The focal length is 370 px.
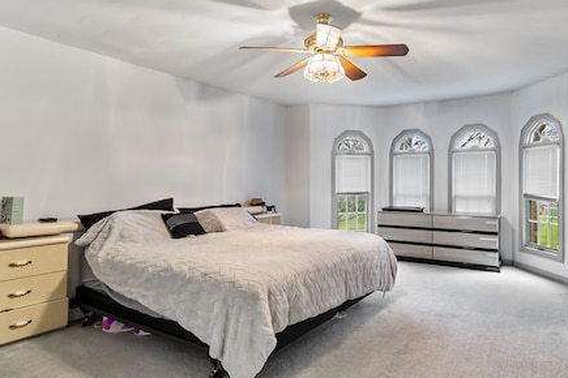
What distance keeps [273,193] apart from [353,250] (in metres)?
3.08

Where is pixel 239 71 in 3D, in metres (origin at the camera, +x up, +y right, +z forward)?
(1.38, -0.49, 4.36)

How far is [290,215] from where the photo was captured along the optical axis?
6.33 metres

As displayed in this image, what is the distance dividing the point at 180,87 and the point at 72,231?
2.11 m

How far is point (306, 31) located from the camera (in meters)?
3.13

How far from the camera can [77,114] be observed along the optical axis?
385cm

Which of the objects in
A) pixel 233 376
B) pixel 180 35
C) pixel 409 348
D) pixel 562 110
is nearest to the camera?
pixel 233 376

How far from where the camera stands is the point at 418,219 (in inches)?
215

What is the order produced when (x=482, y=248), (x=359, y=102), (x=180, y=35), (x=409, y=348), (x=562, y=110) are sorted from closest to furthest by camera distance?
(x=409, y=348), (x=180, y=35), (x=562, y=110), (x=482, y=248), (x=359, y=102)

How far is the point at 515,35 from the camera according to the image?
2.97 metres

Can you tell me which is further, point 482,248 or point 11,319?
point 482,248

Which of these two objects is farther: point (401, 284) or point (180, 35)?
point (401, 284)

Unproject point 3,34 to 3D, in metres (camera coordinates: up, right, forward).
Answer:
(1.30, -2.31, 3.40)

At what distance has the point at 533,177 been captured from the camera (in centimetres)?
461

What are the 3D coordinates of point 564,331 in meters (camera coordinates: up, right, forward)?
(-1.19, 2.34, 2.78)

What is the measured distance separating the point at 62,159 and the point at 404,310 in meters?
3.56

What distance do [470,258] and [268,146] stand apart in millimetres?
3522

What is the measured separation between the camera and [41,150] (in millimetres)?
3628

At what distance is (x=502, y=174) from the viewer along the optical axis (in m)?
5.10

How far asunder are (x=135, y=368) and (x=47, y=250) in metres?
1.35

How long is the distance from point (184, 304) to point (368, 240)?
181cm

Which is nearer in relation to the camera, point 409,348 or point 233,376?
point 233,376

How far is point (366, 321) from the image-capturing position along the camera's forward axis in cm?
326
